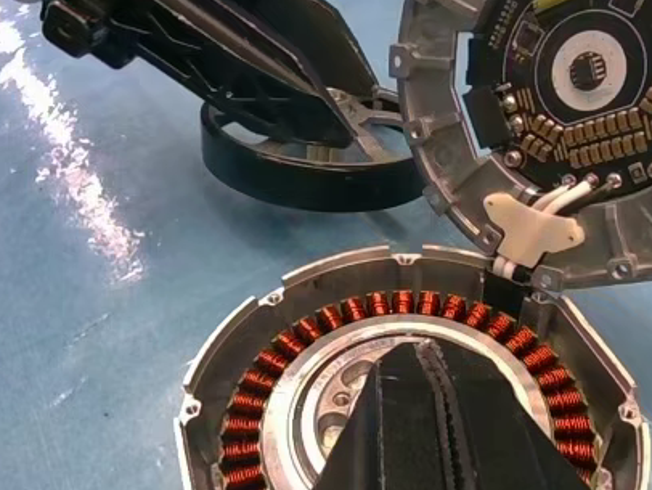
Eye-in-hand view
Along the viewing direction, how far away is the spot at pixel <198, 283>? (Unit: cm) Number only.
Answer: 21.2
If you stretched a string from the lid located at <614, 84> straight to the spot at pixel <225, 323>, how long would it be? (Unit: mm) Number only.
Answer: 101
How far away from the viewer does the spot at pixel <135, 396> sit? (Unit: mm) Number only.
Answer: 183
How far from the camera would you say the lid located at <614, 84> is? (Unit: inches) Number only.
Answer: 5.2
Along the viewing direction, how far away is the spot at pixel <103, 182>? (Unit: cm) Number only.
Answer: 26.2
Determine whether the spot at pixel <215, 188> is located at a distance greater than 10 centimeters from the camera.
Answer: yep
